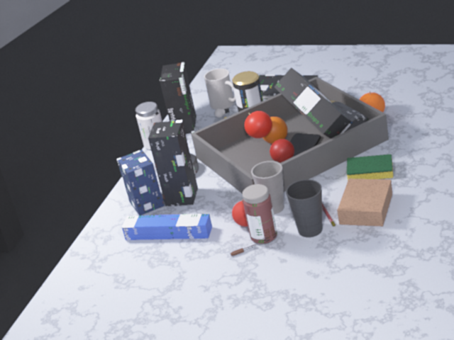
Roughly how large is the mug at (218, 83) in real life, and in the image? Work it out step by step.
True span ~ 11.7 cm
Edges: (215, 69), (224, 108)
Span in the image = sqrt((224 - 215)**2 + (108 - 69)**2) = 40 px
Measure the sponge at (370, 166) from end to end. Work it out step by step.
True span ~ 10.7 cm
Edges: (347, 169), (392, 165)
Span in the image = sqrt((392 - 347)**2 + (169 - 165)**2) = 45 px
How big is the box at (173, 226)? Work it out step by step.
True span ~ 21.2 cm
Edges: (122, 228), (212, 226)
Span in the image = sqrt((212 - 122)**2 + (228 - 226)**2) = 90 px
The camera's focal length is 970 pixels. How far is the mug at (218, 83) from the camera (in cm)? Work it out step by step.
Depth = focal length * true span / span in the image = 970 * 11.7 / 40 = 283.7 cm
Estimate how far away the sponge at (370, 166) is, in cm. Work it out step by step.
Depth = focal length * true span / span in the image = 970 * 10.7 / 45 = 230.6 cm
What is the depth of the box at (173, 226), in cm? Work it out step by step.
Depth = focal length * true span / span in the image = 970 * 21.2 / 90 = 228.5 cm
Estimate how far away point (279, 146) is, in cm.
239.6
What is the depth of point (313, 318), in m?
1.951
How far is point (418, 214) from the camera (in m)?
2.176
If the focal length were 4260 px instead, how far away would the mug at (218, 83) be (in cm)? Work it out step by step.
Depth = focal length * true span / span in the image = 4260 * 11.7 / 40 = 1246.0 cm
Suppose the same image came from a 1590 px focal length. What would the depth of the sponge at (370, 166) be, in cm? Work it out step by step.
Depth = focal length * true span / span in the image = 1590 * 10.7 / 45 = 378.1 cm
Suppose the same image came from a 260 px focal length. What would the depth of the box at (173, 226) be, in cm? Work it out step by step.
Depth = focal length * true span / span in the image = 260 * 21.2 / 90 = 61.2 cm
